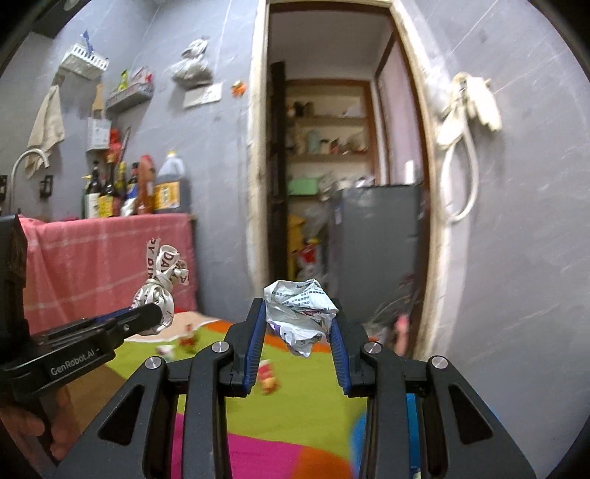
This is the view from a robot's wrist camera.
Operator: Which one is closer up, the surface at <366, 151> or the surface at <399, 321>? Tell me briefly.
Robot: The surface at <399, 321> is nearer the lens.
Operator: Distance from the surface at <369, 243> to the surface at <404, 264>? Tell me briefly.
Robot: The distance is about 24.0 cm.
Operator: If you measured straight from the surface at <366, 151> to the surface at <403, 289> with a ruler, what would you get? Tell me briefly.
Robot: approx 139.2 cm
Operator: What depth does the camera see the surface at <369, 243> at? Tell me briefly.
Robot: 113.1 cm from the camera.
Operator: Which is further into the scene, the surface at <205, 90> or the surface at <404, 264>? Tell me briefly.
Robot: The more distant is the surface at <404, 264>.
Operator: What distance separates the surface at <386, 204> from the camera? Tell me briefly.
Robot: 110.2 cm from the camera.
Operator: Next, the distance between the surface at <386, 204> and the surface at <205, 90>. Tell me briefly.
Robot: It comes to 102.2 cm.
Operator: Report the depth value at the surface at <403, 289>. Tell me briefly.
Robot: I'd say 110.3 cm.
